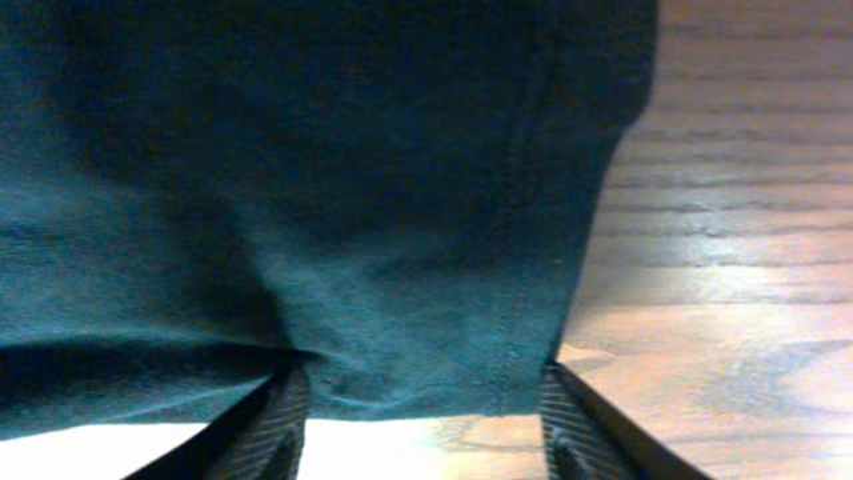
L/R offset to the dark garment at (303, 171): 1.9cm to the left
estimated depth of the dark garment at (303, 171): 6.9cm
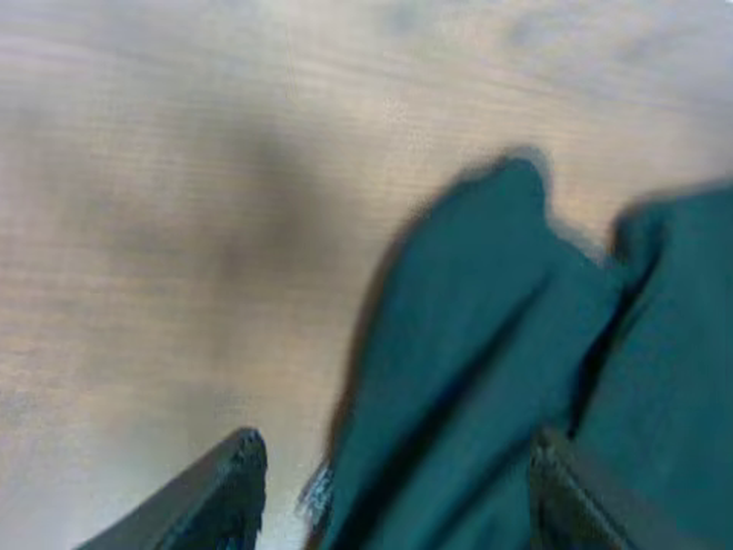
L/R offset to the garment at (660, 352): 18.0cm to the right
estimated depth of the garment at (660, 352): 32.5cm
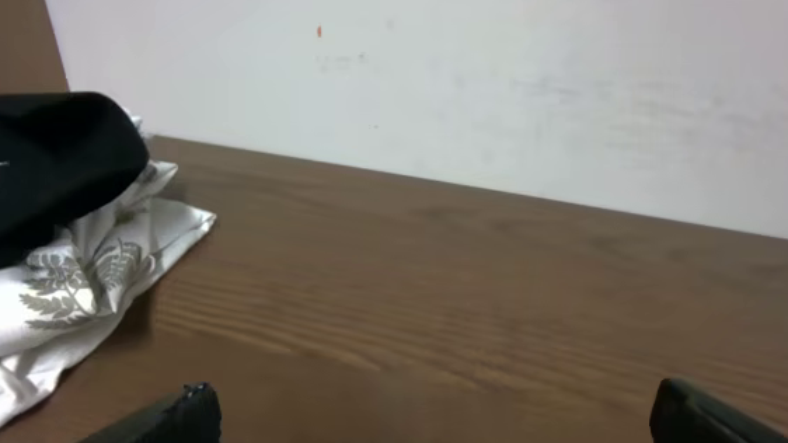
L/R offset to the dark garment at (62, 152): 22.9cm to the left
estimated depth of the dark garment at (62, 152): 28.1cm
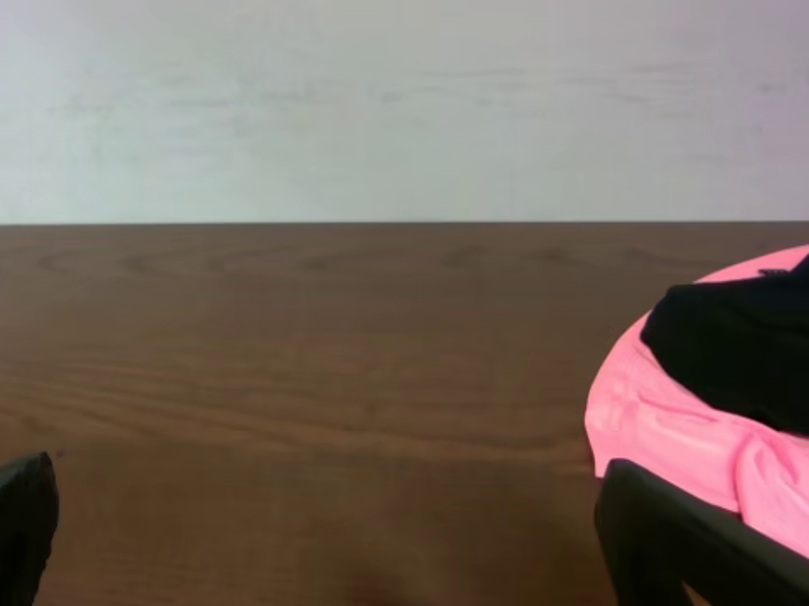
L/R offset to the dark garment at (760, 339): 28.4cm to the right
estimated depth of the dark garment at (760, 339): 35.7cm
